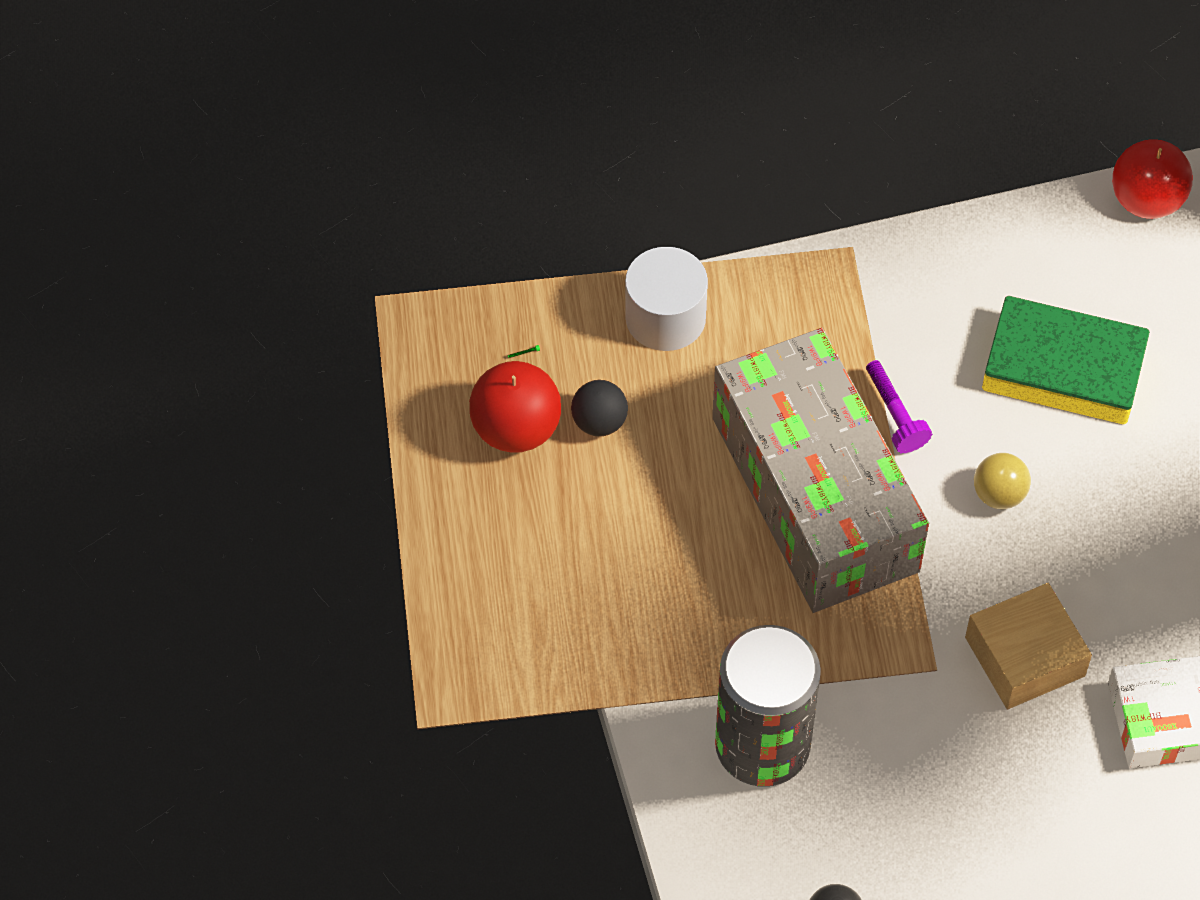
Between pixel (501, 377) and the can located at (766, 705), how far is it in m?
0.35 metres
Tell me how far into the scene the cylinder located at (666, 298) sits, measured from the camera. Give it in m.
2.18 metres
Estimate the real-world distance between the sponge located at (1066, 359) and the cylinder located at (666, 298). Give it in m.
0.30 metres
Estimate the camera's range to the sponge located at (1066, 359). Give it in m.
2.18 metres
